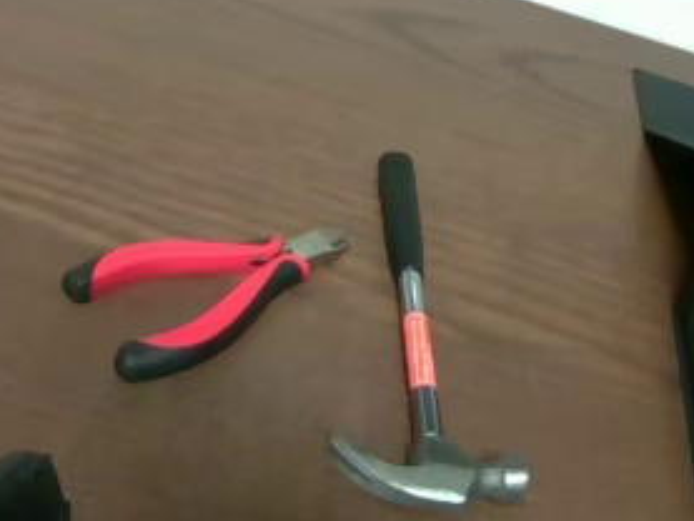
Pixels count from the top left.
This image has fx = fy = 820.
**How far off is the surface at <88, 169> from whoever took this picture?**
0.357 m

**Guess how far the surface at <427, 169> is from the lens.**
0.406 m

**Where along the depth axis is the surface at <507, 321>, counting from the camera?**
0.340 m

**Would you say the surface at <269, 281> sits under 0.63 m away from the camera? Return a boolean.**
True

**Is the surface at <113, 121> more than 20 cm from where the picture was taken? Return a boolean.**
True

